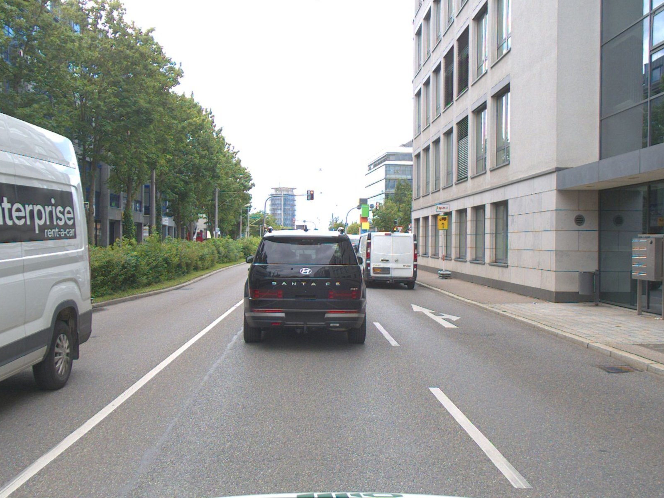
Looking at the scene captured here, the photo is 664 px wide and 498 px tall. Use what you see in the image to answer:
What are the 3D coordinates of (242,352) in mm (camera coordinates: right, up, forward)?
(-1271, -1409, 9519)

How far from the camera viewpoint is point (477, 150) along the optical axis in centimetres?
2621

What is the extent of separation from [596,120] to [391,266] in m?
8.48

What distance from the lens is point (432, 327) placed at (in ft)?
41.9

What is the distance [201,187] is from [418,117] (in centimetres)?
2614

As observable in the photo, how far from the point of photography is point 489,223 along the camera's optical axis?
23.7 metres

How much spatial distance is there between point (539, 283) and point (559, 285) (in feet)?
5.25

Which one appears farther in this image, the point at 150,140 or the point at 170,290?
the point at 150,140

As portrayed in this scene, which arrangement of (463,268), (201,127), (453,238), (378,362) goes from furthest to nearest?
(201,127), (453,238), (463,268), (378,362)

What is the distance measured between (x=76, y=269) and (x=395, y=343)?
5129 mm

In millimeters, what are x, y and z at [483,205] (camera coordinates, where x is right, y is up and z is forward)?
(5657, 1545, 25175)

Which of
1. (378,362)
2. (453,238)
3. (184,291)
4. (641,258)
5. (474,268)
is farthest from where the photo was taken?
(453,238)

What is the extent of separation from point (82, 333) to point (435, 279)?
854 inches

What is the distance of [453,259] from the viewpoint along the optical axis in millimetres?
29299

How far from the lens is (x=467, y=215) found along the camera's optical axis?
26.8m

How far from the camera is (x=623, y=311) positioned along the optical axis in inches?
589

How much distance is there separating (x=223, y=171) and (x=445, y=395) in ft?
210

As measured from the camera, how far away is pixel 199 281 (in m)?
28.5

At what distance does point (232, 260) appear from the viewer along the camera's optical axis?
1901 inches

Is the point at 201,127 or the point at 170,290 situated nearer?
the point at 170,290

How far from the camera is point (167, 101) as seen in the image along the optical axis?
42696mm

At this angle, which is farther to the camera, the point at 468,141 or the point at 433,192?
the point at 433,192

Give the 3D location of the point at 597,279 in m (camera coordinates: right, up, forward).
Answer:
(6.51, -0.71, 16.62)
